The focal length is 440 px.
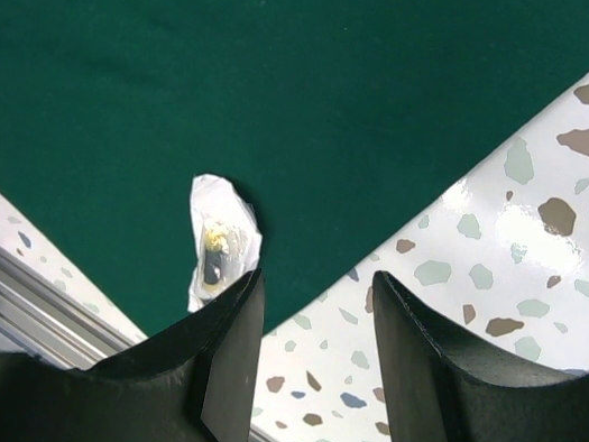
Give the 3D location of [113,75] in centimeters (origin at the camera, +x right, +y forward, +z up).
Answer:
(-10.8, 27.2, 8.7)

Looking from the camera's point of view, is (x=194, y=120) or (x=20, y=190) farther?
(x=20, y=190)

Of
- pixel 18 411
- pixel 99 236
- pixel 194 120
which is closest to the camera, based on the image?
pixel 18 411

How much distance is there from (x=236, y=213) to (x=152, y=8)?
0.398ft

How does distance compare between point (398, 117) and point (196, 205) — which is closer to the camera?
point (398, 117)

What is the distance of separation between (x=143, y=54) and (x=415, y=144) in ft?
0.533

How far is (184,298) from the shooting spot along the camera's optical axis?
32.6 cm

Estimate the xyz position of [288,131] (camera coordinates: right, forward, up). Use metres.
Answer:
(-0.003, 0.241, 0.048)

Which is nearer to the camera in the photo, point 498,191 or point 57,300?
point 498,191

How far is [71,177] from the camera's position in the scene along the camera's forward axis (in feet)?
1.053

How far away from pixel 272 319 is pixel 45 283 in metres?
0.218

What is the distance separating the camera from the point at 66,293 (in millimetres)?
383

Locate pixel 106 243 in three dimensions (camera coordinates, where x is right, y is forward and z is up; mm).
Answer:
(-140, 336, -17)

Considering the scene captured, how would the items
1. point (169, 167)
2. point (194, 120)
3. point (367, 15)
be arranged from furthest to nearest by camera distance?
point (169, 167), point (194, 120), point (367, 15)

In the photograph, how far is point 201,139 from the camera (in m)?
0.265

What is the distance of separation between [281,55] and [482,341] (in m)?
0.183

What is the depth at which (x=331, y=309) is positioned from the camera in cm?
28.1

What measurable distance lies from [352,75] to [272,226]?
10.1 cm

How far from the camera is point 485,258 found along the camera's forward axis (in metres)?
0.229

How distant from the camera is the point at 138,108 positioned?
0.899ft

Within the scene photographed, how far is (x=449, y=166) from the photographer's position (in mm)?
214

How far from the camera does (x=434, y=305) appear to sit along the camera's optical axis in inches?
9.90
